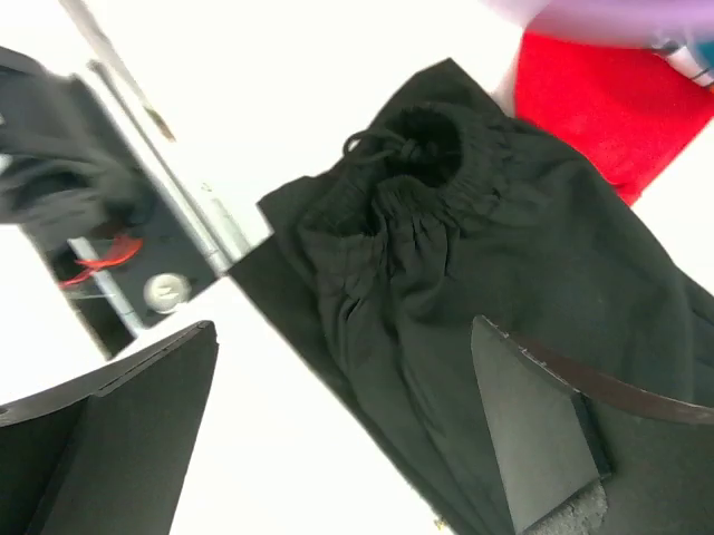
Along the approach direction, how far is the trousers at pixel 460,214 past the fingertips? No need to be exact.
about 14 cm
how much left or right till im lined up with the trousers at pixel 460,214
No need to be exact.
right: 8 cm
